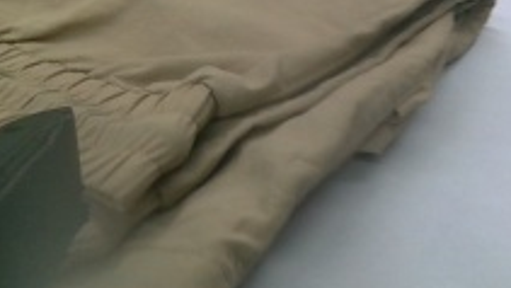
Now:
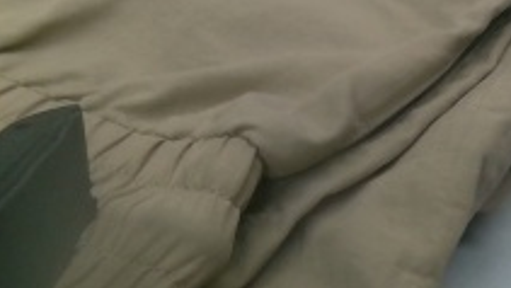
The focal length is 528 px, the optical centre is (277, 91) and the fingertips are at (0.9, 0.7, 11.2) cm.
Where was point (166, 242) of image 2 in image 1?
[147, 137]
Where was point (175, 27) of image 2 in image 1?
[162, 32]
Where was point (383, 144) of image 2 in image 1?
[299, 100]
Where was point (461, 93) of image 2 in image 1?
[356, 73]
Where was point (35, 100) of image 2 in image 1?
[57, 70]
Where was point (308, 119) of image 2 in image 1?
[247, 79]
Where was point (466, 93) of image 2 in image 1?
[360, 74]
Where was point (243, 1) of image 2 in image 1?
[215, 17]
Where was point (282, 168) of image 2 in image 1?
[227, 106]
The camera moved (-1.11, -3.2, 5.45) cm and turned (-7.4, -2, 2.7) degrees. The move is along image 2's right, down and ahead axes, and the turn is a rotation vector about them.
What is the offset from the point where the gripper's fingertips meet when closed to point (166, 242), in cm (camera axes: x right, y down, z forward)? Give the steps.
In image 1: (147, 137)
Lens distortion: small
Corrected for the turn = (147, 137) rotated by (7.4, 2, -2.7) degrees = (168, 74)
Parallax in y = 74 - 242 = -168 px
Pixels from centre = 74 - 91 = -17 px
Depth = (focal length · move down - pixels from centre · move ahead) / parallax = (528 · (-3.2) - (-17) · 5.45) / (-168) = (-1689.6 - (-92.65)) / (-168) = -1596.95 / (-168) = 9.5 cm
Right of the camera = (x - centre x) · depth / focal length = (166 - 277) · 9.5 / 528 = -2.0 cm
Down from the camera = (y - centre y) · depth / focal length = (242 - 91) · 9.5 / 528 = 2.7 cm
Offset = (right, down, depth) - fingertips = (-2.0, 2.7, 9.5) - (0.9, 0.7, 11.2) = (-2.9, 2.0, -1.7) cm
If I closed now, would that point be between the fingertips? maybe
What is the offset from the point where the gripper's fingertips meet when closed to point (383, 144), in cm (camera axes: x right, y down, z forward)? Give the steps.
In image 1: (299, 100)
Lens distortion: small
Corrected for the turn = (299, 100) rotated by (7.4, 2, -2.7) degrees = (316, 30)
Parallax in y = 30 - 144 = -114 px
Pixels from centre = 30 - 91 = -61 px
Depth = (focal length · move down - pixels from centre · move ahead) / parallax = (528 · (-3.2) - (-61) · 5.45) / (-114) = (-1689.6 - (-332.45)) / (-114) = -1357.15 / (-114) = 11.9 cm
Right of the camera = (x - centre x) · depth / focal length = (383 - 277) · 11.9 / 528 = 2.4 cm
Down from the camera = (y - centre y) · depth / focal length = (144 - 91) · 11.9 / 528 = 1.2 cm
Offset = (right, down, depth) - fingertips = (2.4, 1.2, 11.9) - (0.9, 0.7, 11.2) = (1.5, 0.5, 0.7) cm
If I closed now, would that point be between the fingertips? yes
